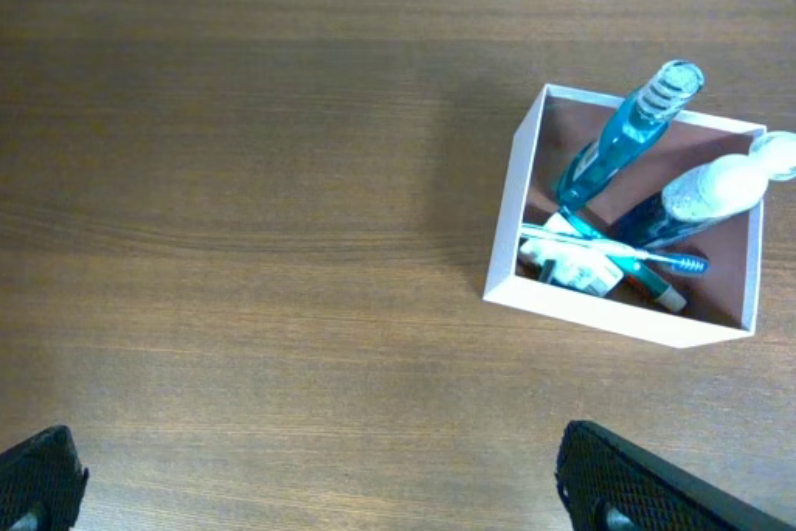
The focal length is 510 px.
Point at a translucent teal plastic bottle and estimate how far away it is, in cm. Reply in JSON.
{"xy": [636, 126], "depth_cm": 39.7}
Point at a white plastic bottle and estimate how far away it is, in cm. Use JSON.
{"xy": [719, 188], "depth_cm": 39.0}
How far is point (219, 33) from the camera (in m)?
0.609
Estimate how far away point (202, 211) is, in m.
0.547
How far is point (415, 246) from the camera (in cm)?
52.3
